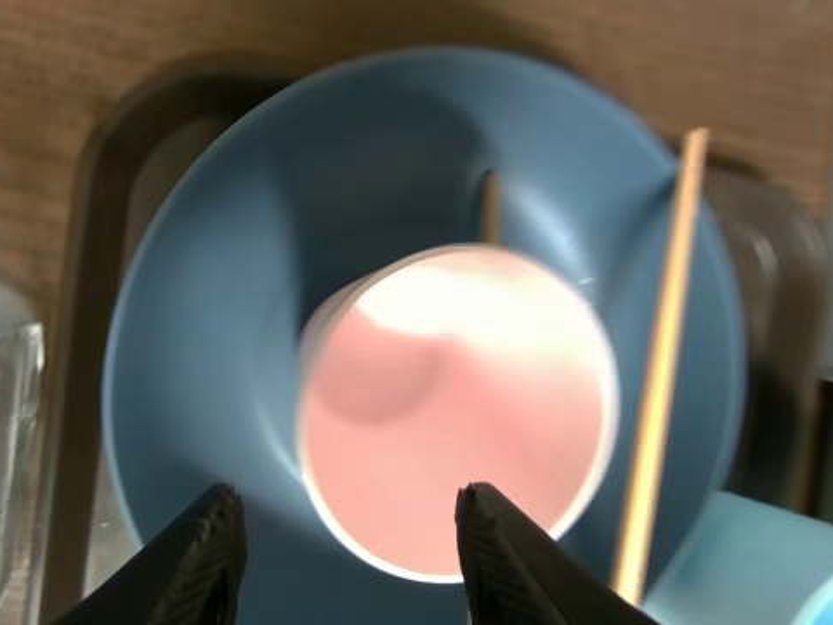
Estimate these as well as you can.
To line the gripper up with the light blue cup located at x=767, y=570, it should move 132 millimeters right and 76 millimeters down.
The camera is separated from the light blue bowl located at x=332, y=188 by 193 millimeters.
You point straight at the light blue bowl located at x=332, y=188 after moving 4 millimeters left and 26 millimeters up.
